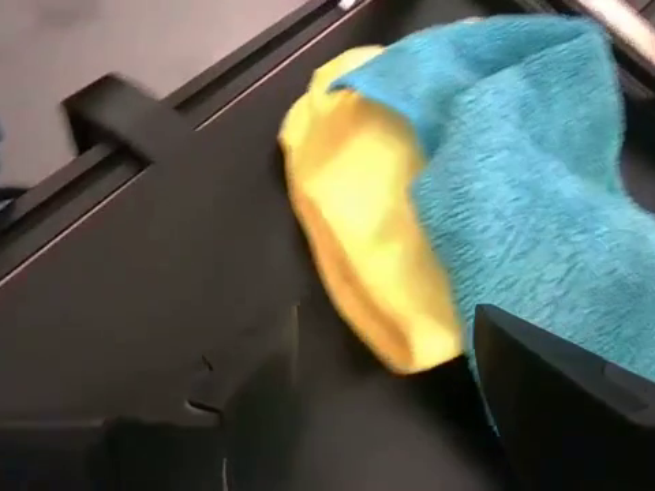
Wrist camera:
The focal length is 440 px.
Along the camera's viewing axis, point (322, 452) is 6.1 in out.
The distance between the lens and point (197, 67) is 50.6 in.
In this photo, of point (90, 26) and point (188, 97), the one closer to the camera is point (188, 97).
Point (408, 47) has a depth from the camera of 7.3 in.
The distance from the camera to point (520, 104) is 6.9 in.
